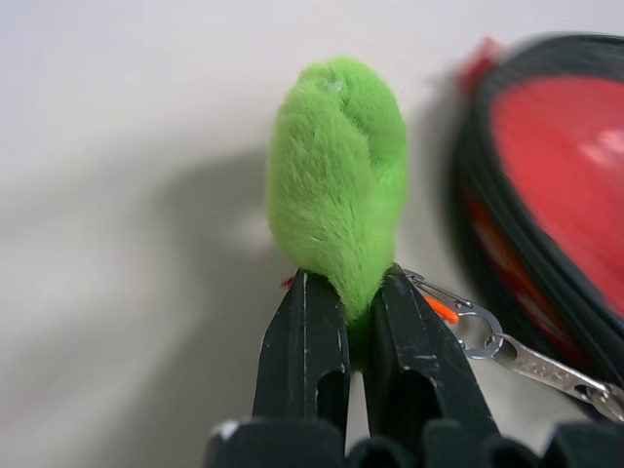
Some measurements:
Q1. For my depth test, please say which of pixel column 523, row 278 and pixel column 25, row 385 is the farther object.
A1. Pixel column 523, row 278

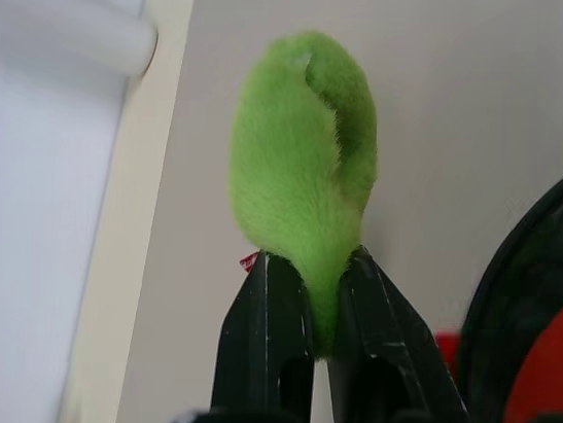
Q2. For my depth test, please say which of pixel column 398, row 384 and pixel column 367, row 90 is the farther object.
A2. Pixel column 367, row 90

